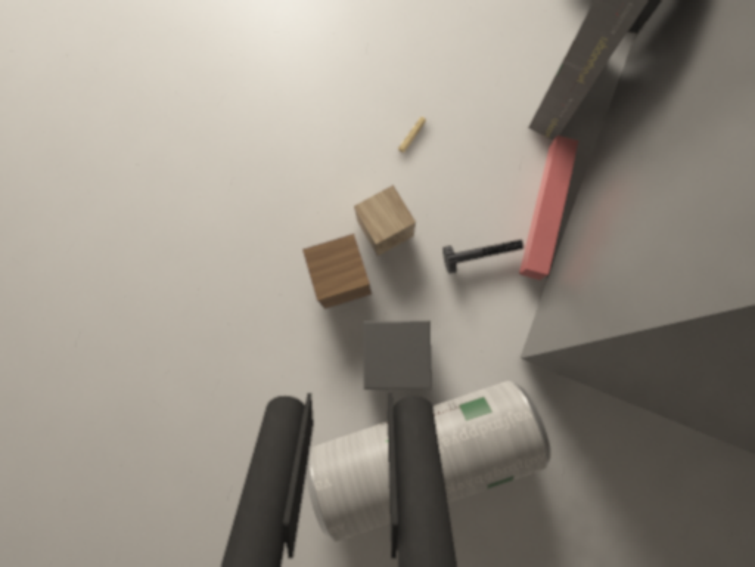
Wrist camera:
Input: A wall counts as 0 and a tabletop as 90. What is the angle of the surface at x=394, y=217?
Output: About 90 degrees
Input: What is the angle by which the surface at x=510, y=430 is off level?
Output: About 7 degrees
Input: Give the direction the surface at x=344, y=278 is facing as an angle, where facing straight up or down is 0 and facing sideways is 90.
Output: About 0 degrees
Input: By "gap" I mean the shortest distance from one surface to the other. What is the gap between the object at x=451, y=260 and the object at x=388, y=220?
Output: About 2.2cm
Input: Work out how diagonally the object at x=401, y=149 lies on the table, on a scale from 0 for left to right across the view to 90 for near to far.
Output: About 56 degrees
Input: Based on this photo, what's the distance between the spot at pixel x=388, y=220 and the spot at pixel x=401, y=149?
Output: About 6.9cm
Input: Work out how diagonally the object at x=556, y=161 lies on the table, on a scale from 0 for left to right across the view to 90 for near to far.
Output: About 74 degrees
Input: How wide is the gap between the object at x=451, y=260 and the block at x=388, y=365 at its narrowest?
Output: About 3.9cm
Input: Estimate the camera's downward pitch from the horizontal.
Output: About 78 degrees
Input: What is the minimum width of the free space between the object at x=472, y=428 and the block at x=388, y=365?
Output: About 1.0cm
